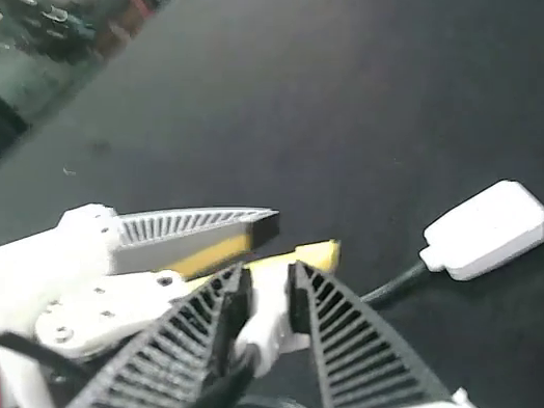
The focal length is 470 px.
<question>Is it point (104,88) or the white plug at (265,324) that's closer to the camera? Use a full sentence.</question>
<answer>Between the white plug at (265,324) and point (104,88), the nearer to the camera turns out to be the white plug at (265,324).</answer>
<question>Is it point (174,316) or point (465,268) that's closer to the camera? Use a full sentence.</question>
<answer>Between point (465,268) and point (174,316), the nearer to the camera turns out to be point (174,316).</answer>
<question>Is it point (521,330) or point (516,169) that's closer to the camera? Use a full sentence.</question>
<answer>Between point (516,169) and point (521,330), the nearer to the camera turns out to be point (521,330).</answer>
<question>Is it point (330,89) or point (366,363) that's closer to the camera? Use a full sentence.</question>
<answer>Between point (366,363) and point (330,89), the nearer to the camera turns out to be point (366,363).</answer>
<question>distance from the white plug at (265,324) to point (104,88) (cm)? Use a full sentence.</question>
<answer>As the crow flies, the white plug at (265,324) to point (104,88) is 49.8 cm.</answer>
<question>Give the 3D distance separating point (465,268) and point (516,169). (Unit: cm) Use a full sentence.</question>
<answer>A straight line from point (465,268) to point (516,169) would be 7.1 cm long.</answer>
